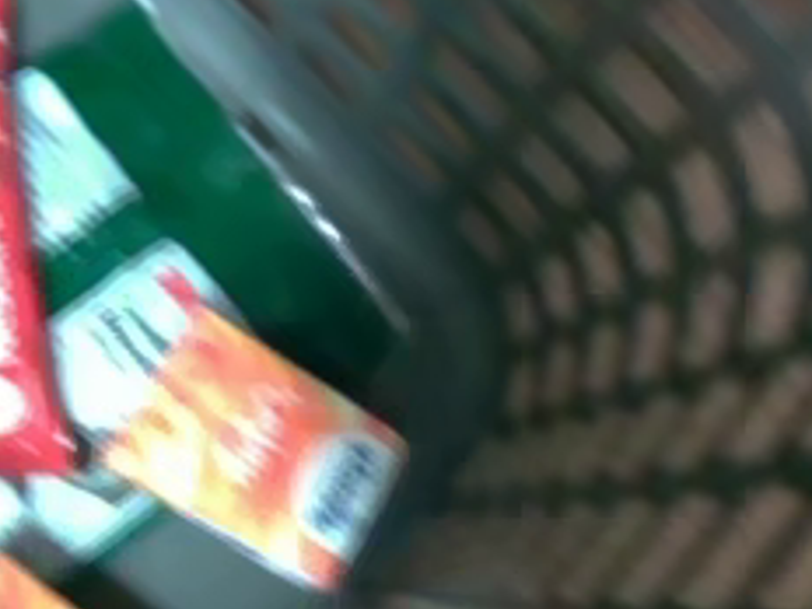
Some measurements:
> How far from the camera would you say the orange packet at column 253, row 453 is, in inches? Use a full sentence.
In this image, the depth of the orange packet at column 253, row 453 is roughly 12.8 in.
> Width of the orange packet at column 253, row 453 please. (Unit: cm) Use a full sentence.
From the image, the width of the orange packet at column 253, row 453 is estimated at 5.3 cm.
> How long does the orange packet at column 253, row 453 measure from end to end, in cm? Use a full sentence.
Judging from the image, the orange packet at column 253, row 453 is about 7.5 cm long.
